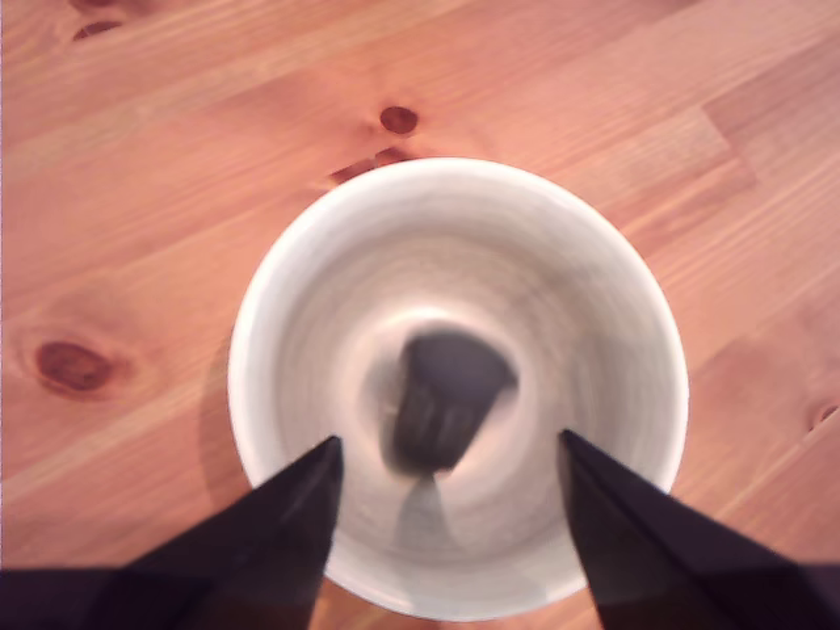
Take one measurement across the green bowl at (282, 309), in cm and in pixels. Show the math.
Physical span ≈ 12.3 cm
Edges: (330, 580), (581, 201)
Span in pixels = sqrt((581 - 330)^2 + (580 - 201)^2) = 455 px
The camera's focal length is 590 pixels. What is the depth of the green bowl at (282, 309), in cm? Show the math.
Distance = focal length * physical span / span in pixels = 590 * 12.3 / 455 = 15.9 cm
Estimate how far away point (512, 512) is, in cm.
18.4
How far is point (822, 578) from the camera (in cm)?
5.5
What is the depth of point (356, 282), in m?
0.198
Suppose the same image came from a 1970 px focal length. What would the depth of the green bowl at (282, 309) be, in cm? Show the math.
Distance = focal length * physical span / span in pixels = 1970 * 12.3 / 455 = 53.3 cm
